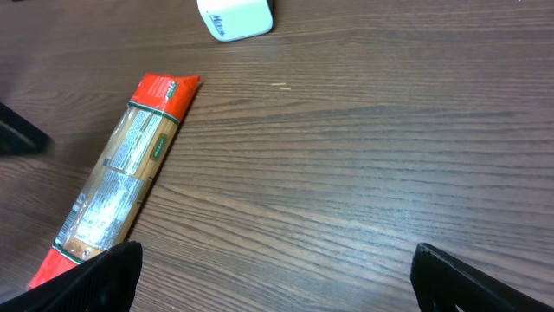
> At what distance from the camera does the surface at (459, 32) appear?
Around 29.0 cm
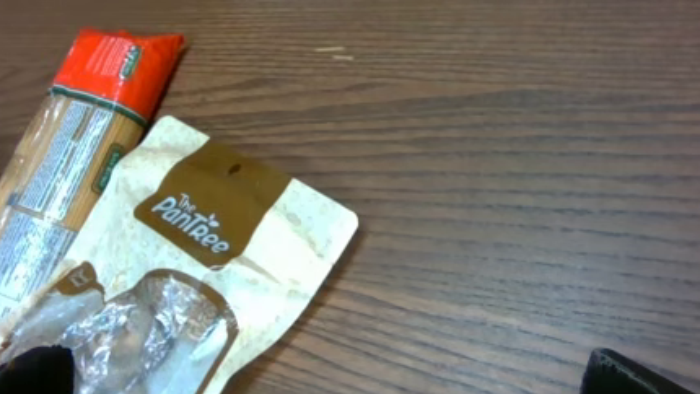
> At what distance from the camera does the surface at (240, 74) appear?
Around 34.9 cm
